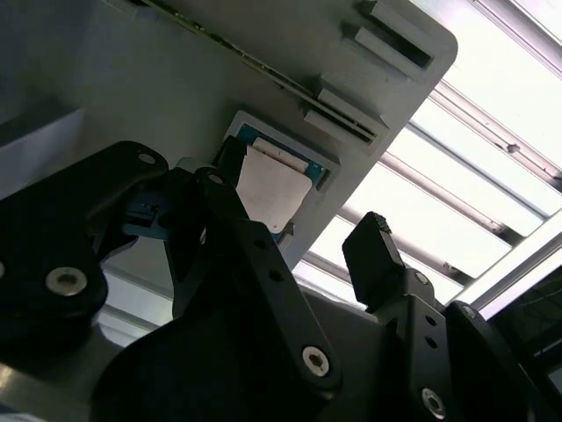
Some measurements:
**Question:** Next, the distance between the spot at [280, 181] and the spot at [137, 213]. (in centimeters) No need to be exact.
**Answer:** 8

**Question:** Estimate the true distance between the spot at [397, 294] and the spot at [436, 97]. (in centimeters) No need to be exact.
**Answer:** 11

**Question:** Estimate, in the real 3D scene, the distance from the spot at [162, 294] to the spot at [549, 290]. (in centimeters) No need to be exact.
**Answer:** 151

